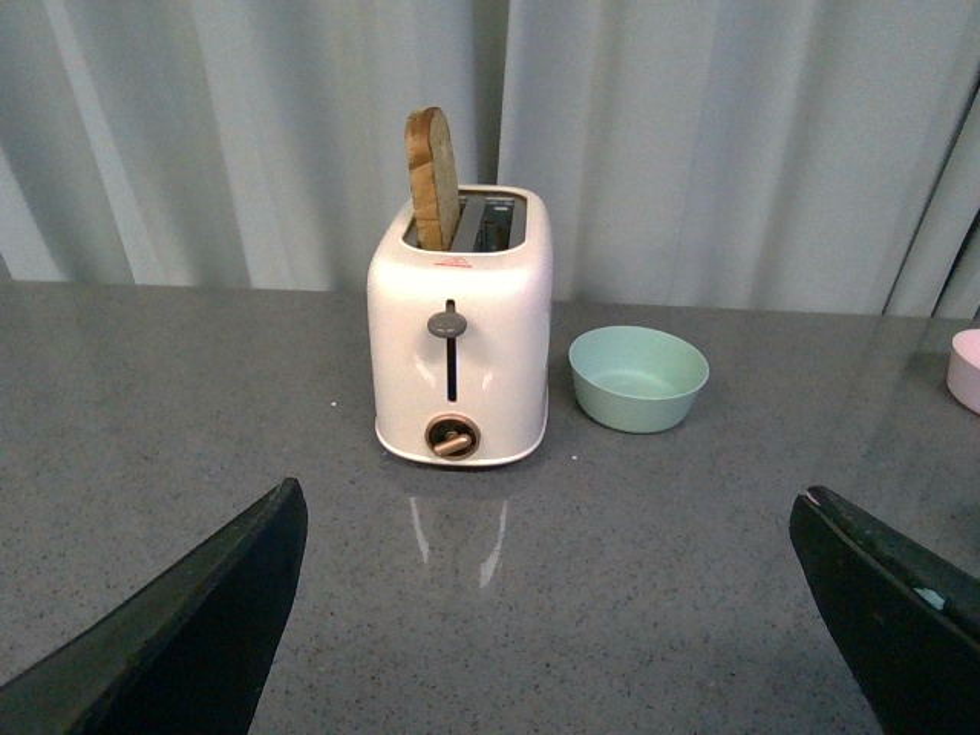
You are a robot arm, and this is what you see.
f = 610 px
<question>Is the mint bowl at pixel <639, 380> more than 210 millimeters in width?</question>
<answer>No</answer>
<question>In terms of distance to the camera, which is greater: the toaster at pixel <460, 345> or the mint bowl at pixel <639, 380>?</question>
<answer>mint bowl</answer>
